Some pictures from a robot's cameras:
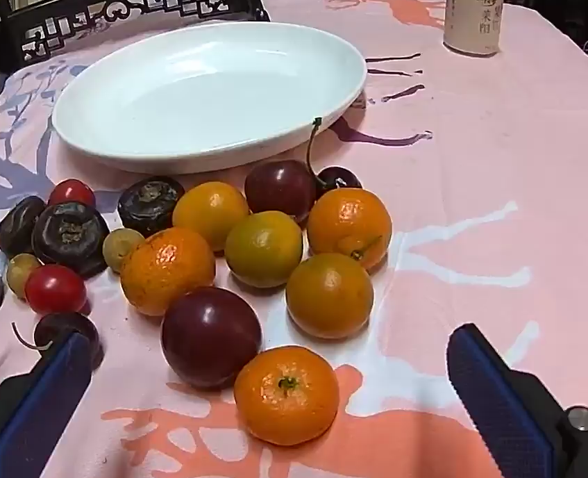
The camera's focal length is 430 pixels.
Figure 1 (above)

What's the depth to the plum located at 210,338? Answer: 154 mm
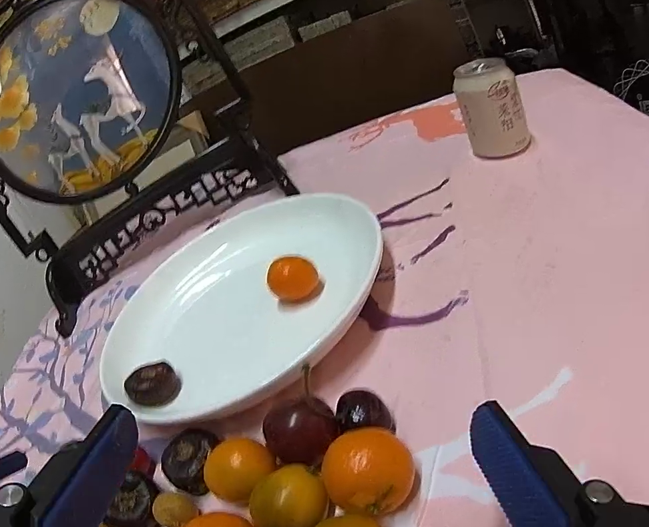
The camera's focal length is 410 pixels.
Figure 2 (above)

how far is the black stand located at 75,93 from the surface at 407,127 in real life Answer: 451 mm
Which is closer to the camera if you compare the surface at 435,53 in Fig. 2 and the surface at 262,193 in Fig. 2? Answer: the surface at 262,193 in Fig. 2
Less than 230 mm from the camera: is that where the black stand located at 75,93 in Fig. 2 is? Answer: nope
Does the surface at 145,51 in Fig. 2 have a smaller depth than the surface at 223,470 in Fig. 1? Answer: nope
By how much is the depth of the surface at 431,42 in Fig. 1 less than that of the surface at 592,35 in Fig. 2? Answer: 1225 mm
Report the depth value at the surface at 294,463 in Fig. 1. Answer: 145 mm
